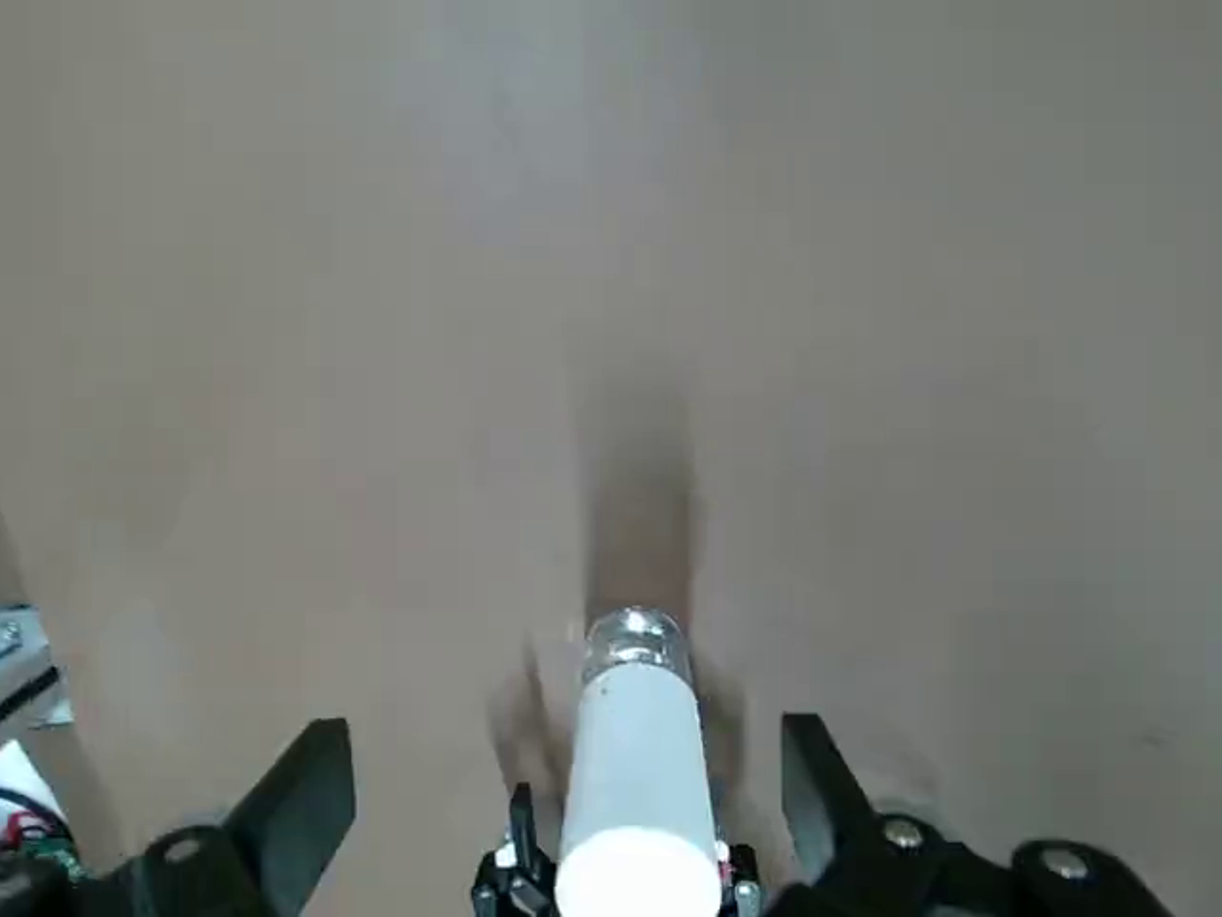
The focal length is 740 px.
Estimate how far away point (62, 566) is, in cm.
42.5
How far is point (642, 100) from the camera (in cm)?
35.3
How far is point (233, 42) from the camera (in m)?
0.352
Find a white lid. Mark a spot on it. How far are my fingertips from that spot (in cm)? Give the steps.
Where the fingertips would meet: at (573, 721), depth ≈ 15.6 cm
White lid: at (631, 870), depth ≈ 24.3 cm
Ahead = object depth - fingertip depth = 24.3 - 15.6 = 8.7 cm
Right of the fingertips ≈ 1.4 cm
Down from the fingertips ≈ 8.0 cm
Total distance = √(ahead² + right² + down²) = √(8.7² + 1.4² + 8.0²) = 11.9 cm
